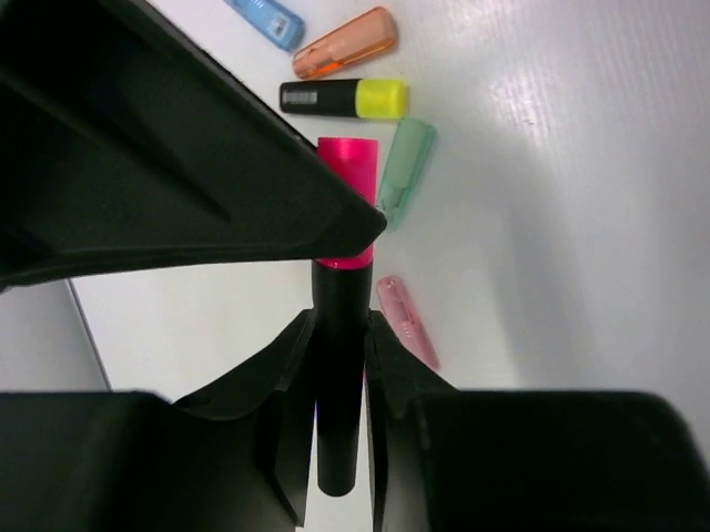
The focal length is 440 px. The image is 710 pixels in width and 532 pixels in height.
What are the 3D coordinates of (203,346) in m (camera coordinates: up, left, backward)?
(-0.087, 0.169, -0.471)

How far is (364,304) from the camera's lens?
12.0cm

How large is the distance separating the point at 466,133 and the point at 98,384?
1.998 feet

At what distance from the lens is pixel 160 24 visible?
0.077 meters

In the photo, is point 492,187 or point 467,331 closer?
point 492,187

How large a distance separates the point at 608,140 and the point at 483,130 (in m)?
0.076

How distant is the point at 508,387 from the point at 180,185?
11.68 inches

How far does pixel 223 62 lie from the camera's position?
14.82 inches

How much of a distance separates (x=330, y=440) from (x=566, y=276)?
0.722 ft

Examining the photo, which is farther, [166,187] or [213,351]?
[213,351]

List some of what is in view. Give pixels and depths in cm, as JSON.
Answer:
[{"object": "pink stub", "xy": [407, 321], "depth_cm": 33.9}, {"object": "blue stub", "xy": [267, 17], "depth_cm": 33.3}, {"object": "green stub", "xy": [405, 166], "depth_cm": 31.1}, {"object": "salmon stub", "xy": [346, 42], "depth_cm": 31.0}, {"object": "yellow highlighter", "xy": [345, 99], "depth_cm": 31.7}, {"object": "pink-capped black highlighter", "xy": [356, 162], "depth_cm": 10.8}]

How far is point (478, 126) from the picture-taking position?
29.3cm

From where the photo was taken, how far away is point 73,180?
0.292ft

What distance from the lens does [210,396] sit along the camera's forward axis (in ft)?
0.251

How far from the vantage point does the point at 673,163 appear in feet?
0.819

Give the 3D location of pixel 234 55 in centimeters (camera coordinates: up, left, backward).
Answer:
(18.1, 10.7, -37.0)

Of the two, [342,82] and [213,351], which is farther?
[213,351]

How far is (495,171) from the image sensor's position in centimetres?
29.5
